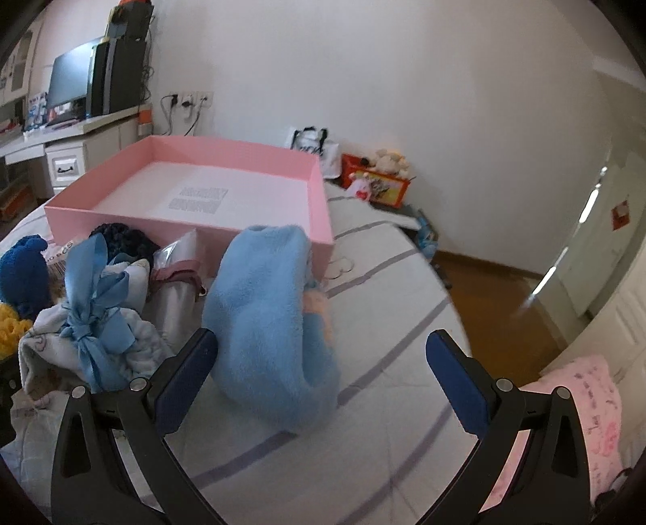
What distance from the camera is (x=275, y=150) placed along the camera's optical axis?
0.360 m

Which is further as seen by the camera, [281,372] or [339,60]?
[339,60]

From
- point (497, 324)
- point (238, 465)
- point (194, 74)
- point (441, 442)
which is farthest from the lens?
point (497, 324)

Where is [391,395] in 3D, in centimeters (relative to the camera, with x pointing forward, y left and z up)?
(14.7, -4.8, -9.1)

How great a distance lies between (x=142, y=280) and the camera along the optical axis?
0.352ft

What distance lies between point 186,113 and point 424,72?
1334 millimetres

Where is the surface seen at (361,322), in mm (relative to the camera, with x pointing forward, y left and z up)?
(193, -33, -49)

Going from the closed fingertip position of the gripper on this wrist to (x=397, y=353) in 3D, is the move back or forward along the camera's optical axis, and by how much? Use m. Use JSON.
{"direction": "forward", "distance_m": 0.047}

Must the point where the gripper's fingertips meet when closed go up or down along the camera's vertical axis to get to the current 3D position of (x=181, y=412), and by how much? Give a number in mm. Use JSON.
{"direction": "down", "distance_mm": 18}

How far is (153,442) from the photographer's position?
39 millimetres

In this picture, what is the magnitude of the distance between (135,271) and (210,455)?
0.106 m

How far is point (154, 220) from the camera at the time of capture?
153 mm

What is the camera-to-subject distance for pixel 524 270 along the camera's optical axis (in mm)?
2103

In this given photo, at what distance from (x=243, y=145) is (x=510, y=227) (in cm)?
225.9

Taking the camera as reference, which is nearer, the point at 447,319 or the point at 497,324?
the point at 447,319

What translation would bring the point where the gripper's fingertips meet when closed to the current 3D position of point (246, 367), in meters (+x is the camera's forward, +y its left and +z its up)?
(-0.030, 0.034, -0.010)

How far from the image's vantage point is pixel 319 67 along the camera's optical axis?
99.0 cm

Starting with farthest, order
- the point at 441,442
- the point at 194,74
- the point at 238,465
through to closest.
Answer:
the point at 194,74, the point at 441,442, the point at 238,465

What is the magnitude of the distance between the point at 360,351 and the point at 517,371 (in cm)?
174.5

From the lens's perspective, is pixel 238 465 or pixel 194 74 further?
pixel 194 74

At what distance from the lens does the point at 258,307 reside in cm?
11.3

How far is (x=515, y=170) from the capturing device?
1.378 metres

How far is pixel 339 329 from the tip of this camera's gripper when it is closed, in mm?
57

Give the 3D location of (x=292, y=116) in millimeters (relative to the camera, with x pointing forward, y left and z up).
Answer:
(1153, 148, 763)

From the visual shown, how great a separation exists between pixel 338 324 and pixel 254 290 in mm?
88

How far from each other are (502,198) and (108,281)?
7.108 ft

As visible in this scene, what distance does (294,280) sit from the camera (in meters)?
0.117
